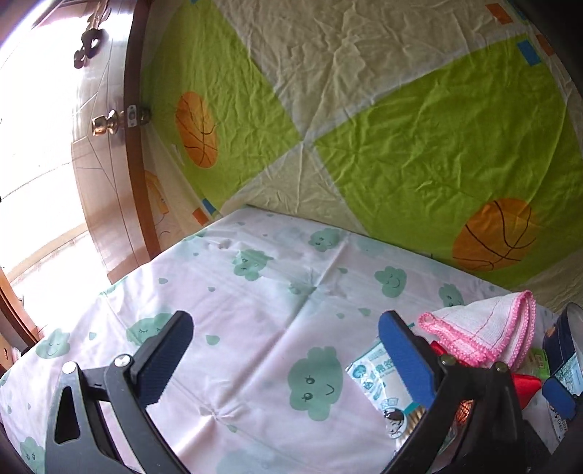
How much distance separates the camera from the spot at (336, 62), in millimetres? 203 mm.
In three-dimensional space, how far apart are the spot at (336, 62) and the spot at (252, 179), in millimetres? 244 mm.
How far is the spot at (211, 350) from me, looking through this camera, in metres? 0.174 m.
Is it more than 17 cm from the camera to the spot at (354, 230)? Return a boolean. True
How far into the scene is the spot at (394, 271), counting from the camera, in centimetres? 28.6 cm.
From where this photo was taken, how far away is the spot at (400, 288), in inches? 10.1 in.
